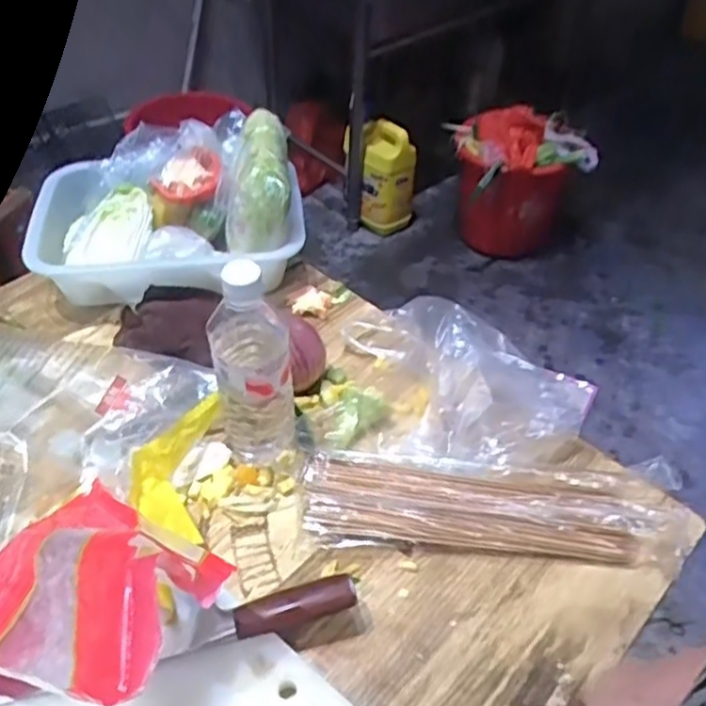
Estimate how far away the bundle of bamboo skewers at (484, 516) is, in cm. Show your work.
Opposite edges: (301, 494), (671, 518)
True size ≈ 33.8 cm
Size in the image = √((671 − 301)² + (518 − 494)²) = 371 px
Focal length ≈ 700 px
Depth = focal length × true size / size in the image = 700 × 33.8 / 371 = 63.8 cm
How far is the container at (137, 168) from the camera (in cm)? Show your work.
Opposite edges: (25, 231), (303, 205)
True size ≈ 32.1 cm
Size in the image = √((303 − 25)² + (231 − 205)²) = 279 px
Depth = focal length × true size / size in the image = 700 × 32.1 / 279 = 80.5 cm
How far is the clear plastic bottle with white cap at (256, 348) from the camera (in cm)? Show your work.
Opposite edges: (234, 259), (271, 460)
True size ≈ 17.5 cm
Size in the image = √((271 − 234)² + (460 − 259)²) = 204 px
Depth = focal length × true size / size in the image = 700 × 17.5 / 204 = 60.0 cm
